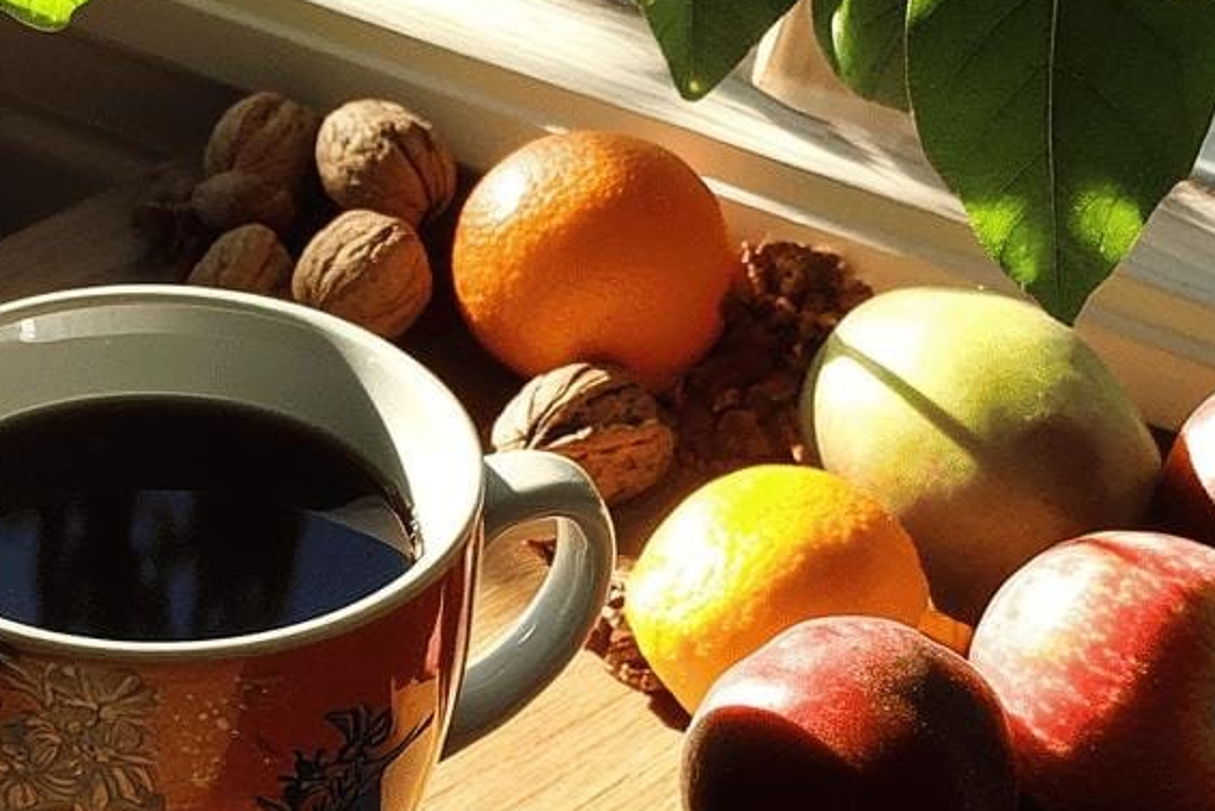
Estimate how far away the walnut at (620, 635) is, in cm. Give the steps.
Endpoints: (616, 574), (655, 698)
Actual size: about 4.0 cm
Size in pixels = sqrt((655 - 616)^2 + (698 - 574)^2) = 130 px
Focal length: about 2410 px
Distance from the camera = focal length * actual size / size in pixels = 2410 * 4.0 / 130 = 74.2 cm
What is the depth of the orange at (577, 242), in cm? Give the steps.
Endpoints: (449, 255), (738, 255)
Actual size: about 9.7 cm
Size in pixels = 738 - 449 = 289 px
Distance from the camera = focal length * actual size / size in pixels = 2410 * 9.7 / 289 = 80.9 cm
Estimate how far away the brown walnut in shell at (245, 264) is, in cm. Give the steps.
Endpoints: (189, 269), (291, 269)
Actual size: about 3.7 cm
Size in pixels = 291 - 189 = 102 px
Distance from the camera = focal length * actual size / size in pixels = 2410 * 3.7 / 102 = 87.4 cm
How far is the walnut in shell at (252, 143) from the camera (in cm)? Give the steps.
Endpoints: (205, 140), (315, 140)
Actual size: about 4.2 cm
Size in pixels = 315 - 205 = 110 px
Distance from the camera = focal length * actual size / size in pixels = 2410 * 4.2 / 110 = 92.0 cm
